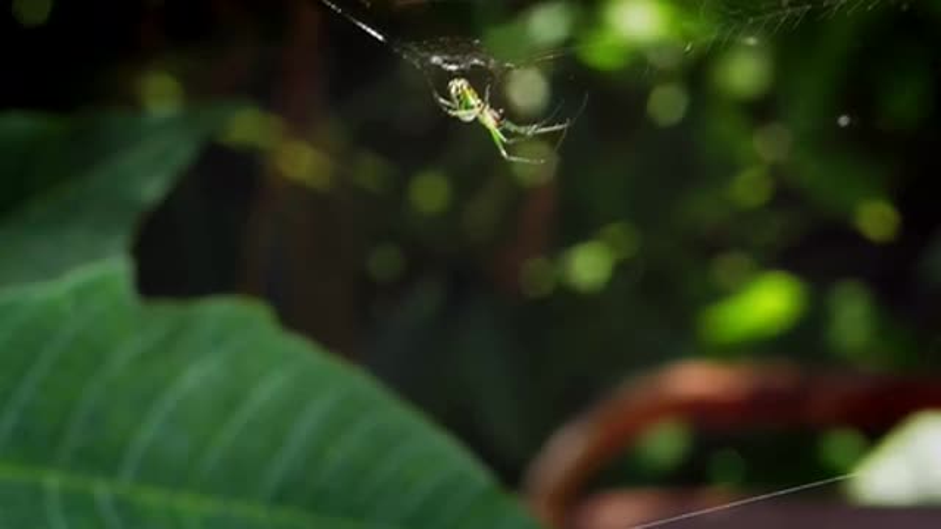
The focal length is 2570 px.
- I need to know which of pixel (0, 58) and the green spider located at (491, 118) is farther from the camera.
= pixel (0, 58)
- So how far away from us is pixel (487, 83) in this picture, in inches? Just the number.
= 12.3
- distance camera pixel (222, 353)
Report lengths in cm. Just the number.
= 31.7
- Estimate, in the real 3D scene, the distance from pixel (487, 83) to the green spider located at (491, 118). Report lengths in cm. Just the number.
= 1.7
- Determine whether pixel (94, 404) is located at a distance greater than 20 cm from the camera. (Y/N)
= Y
